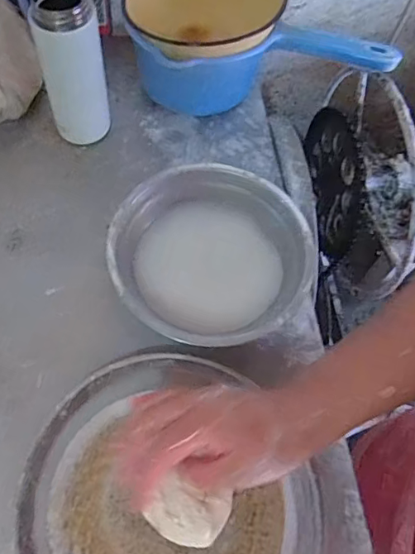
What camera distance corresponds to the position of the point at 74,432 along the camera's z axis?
445 mm

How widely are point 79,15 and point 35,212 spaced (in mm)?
215

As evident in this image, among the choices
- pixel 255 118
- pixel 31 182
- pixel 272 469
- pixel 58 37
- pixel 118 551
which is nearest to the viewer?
pixel 272 469

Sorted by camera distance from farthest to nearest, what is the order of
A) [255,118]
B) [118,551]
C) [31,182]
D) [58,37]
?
1. [255,118]
2. [31,182]
3. [58,37]
4. [118,551]

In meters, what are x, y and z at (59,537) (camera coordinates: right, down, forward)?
(-0.117, 0.203, 0.409)

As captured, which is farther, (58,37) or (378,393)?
(58,37)

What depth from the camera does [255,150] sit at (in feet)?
2.035

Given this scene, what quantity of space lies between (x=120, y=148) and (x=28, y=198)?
127mm

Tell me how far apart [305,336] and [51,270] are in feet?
0.879

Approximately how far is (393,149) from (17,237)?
0.608 meters

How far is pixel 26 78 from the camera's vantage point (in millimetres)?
596

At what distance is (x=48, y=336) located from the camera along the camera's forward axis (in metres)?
0.494

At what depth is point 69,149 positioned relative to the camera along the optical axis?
601 mm

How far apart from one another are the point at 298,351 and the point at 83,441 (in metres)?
0.220

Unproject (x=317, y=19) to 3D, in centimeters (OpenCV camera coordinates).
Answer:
(15.9, -37.8, 72.9)

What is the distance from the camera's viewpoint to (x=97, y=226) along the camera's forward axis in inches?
21.99

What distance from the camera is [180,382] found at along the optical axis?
1.561 ft

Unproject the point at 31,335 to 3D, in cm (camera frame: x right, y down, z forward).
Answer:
(-17.3, 5.6, 49.3)

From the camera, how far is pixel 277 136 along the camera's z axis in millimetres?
633

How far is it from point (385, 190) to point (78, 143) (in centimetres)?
40.4

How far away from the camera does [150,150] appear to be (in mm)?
612

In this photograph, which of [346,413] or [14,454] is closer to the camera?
[346,413]

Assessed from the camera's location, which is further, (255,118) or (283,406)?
(255,118)
